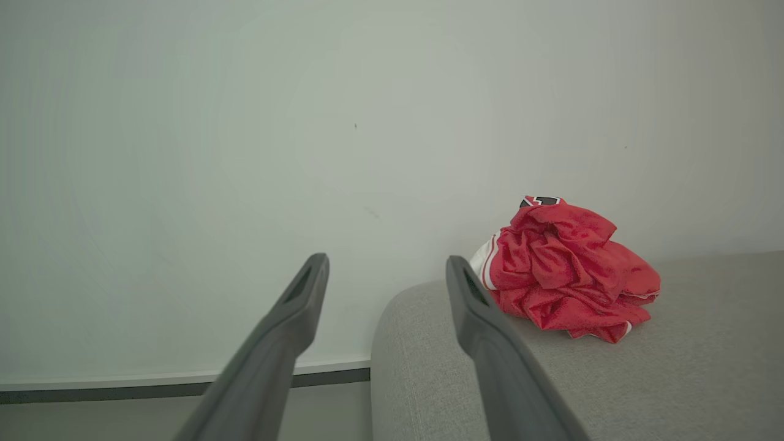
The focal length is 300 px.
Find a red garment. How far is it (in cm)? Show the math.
Location: (565, 277)
Edges: (550, 329), (595, 213)
Size in the image = √((595 - 550)² + (329 - 213)²) = 124 px
Real size ≈ 13.9 cm
Distance from the camera = focal length × real size / size in the image = 300 × 13.9 / 124 = 33.6 cm
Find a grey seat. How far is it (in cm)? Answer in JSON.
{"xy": [684, 383], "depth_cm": 25.4}
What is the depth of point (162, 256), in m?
0.584
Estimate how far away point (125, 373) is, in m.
0.670
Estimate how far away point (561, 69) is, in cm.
53.2
